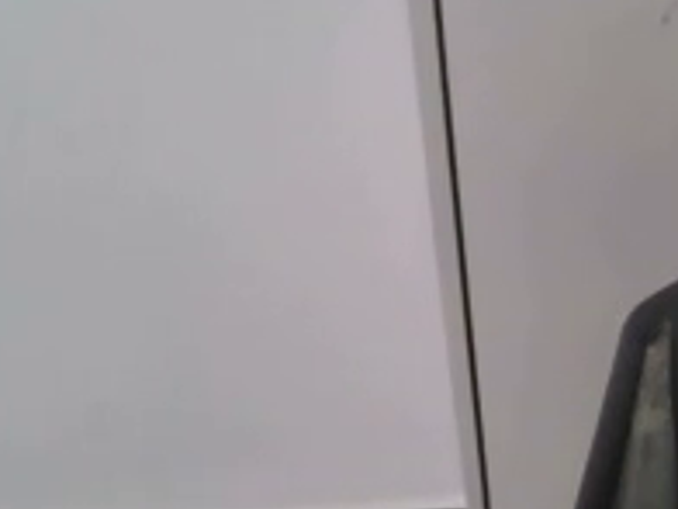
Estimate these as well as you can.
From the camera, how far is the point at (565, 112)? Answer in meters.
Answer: That's 0.431 meters.
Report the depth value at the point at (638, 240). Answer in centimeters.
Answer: Around 47.0 centimeters.
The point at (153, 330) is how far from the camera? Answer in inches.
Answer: About 36.3 inches.
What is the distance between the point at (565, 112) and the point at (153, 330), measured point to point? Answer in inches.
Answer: roughly 21.7 inches
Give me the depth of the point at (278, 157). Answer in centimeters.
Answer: The point at (278, 157) sits about 81.0 centimeters away.
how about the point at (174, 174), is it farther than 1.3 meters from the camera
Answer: no
